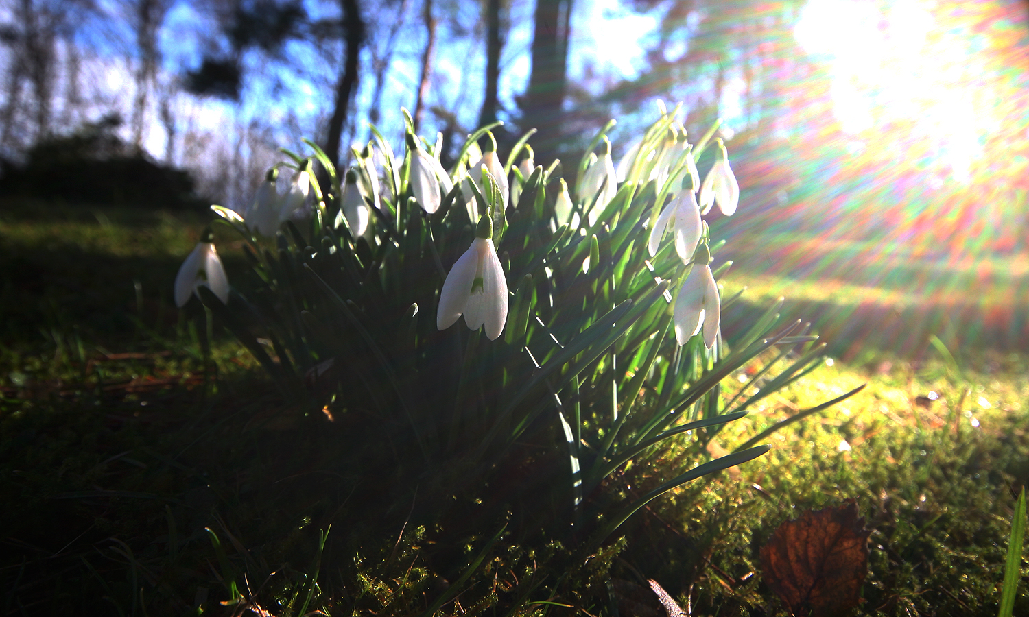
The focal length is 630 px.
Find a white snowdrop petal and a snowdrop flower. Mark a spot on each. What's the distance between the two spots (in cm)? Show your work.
White snowdrop petal: at (494, 293), depth ≈ 14.2 cm
Snowdrop flower: at (475, 287), depth ≈ 14.2 cm
Offset in the image plane ≈ 0.4 cm
Depth offset = 14.2 - 14.2 = 0.0 cm
Distance = √(offset in the image plane² + depth offset²) = √(0.4² + 0.0²) = 0.4 cm
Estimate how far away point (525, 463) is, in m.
0.192
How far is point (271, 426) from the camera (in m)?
0.213
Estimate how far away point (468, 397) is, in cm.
17.3
